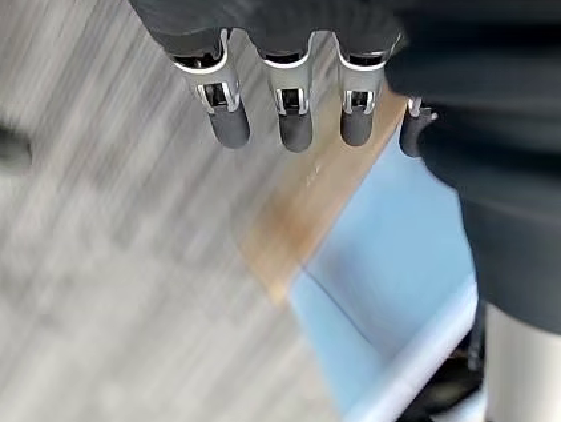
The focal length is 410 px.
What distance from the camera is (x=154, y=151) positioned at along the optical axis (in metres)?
0.69

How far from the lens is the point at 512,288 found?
0.07m

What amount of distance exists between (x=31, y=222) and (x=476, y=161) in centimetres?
75.5

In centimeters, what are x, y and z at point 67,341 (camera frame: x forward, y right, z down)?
(81.4, -39.9, 24.7)

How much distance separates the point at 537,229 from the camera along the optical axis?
59 millimetres

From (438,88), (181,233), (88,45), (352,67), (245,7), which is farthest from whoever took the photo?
(181,233)

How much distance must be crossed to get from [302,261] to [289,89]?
51.6 centimetres

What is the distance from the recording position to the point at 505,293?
0.07 metres

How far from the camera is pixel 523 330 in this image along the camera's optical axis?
7.1 cm

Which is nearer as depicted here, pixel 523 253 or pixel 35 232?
pixel 523 253

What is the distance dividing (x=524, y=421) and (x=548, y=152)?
6.1 cm

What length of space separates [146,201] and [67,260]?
6.60 inches

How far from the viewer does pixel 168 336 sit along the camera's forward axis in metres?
0.89

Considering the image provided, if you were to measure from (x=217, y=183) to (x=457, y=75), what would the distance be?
0.72 metres

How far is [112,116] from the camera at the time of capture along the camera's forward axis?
2.130 feet

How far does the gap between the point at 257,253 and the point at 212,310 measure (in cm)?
21.5

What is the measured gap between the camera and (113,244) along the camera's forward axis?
2.465 ft

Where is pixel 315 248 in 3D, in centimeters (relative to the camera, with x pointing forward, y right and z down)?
(64.6, 5.6, 5.9)

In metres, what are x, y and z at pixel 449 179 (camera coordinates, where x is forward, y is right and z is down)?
(0.068, 0.028, -0.005)

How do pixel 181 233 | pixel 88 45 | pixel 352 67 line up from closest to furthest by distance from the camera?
pixel 352 67 < pixel 88 45 < pixel 181 233

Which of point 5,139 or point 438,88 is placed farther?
point 5,139

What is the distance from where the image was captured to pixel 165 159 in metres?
0.71
